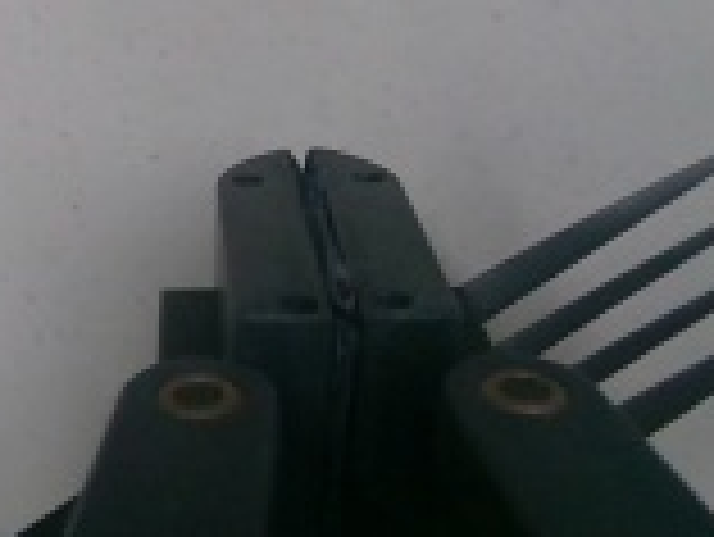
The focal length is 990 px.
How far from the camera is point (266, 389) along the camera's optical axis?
0.07m

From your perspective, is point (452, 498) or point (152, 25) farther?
point (152, 25)

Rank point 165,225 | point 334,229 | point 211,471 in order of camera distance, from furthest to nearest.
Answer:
point 165,225 > point 334,229 > point 211,471

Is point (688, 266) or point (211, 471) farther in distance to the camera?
point (688, 266)

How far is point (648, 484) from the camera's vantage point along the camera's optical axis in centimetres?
6.6

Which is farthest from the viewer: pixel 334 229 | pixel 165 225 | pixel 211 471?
pixel 165 225

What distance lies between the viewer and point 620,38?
0.413ft

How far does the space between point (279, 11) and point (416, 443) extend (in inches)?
2.41

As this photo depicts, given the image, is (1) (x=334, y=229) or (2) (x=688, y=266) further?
(2) (x=688, y=266)

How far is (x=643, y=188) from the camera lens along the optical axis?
0.406ft

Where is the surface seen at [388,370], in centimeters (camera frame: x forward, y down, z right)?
(7.8, 0.8, 0.2)

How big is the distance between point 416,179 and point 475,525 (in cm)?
5.6

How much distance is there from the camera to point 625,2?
0.13 m

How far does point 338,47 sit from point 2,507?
66mm

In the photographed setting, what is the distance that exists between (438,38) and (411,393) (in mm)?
58

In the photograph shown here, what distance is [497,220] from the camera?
0.12 meters

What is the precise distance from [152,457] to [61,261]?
52mm

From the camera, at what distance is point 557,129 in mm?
123

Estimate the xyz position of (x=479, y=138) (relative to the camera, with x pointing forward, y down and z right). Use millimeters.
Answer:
(121, -16, 14)

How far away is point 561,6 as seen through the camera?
125 mm

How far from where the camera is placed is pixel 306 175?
109 millimetres

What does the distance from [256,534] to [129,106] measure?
0.225 feet

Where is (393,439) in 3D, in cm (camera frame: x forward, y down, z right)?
(8.0, 1.3, 0.2)
